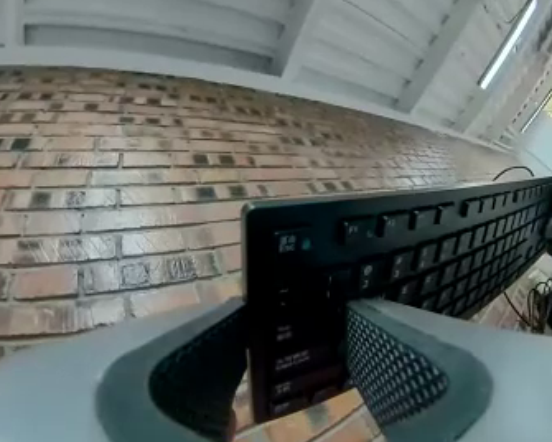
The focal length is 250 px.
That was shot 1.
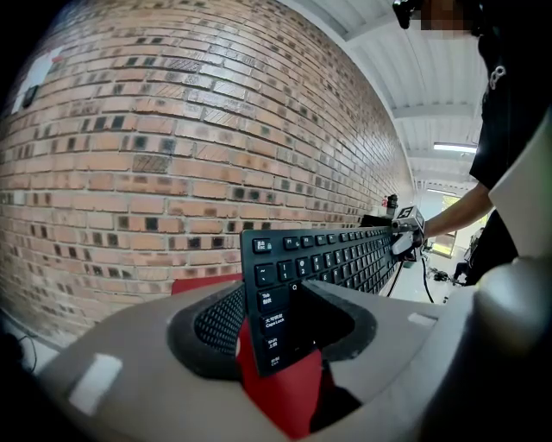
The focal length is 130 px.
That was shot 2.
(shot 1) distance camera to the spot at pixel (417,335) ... 0.07 meters
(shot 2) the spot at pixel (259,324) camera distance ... 0.08 meters
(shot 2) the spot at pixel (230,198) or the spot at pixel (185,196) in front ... the spot at pixel (185,196)
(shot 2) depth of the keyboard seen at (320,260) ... 0.12 meters
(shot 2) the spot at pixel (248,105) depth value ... 0.38 meters
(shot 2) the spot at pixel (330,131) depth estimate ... 0.62 meters
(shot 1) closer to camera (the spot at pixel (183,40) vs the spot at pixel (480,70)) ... the spot at pixel (183,40)
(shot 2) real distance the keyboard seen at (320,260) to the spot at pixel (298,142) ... 0.56 meters
